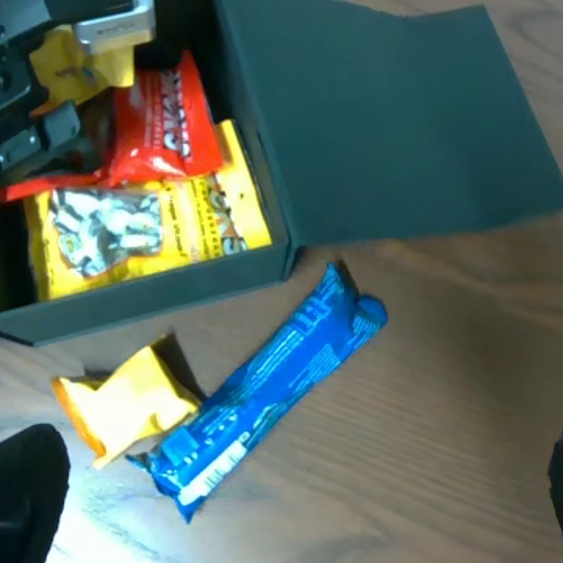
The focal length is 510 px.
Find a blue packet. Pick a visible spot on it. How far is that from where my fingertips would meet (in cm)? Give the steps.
Where the fingertips would meet: at (300, 465), depth ≈ 9.5 cm
Blue packet: at (335, 321), depth ≈ 31.6 cm
Forward = object depth - fingertip depth = 31.6 - 9.5 = 22.1 cm
Right of the fingertips ≈ 2.1 cm
Down from the fingertips ≈ -0.9 cm
Distance = sqrt(forward^2 + right^2 + down^2) = sqrt(22.1^2 + 2.1^2 + (-0.9)^2) = 22.2 cm
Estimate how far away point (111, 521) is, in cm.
31.6
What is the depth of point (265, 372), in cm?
30.2
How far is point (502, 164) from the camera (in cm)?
40.2
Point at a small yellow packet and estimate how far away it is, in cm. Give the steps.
Position in the image: (124, 408)
Opposite edges: (73, 425), (170, 374)
Span in the image = sqrt((170 - 73)^2 + (425 - 374)^2) = 110 px
Real span ≈ 6.6 cm
Distance = focal length * real span / span in the image = 510 * 6.6 / 110 = 30.6 cm
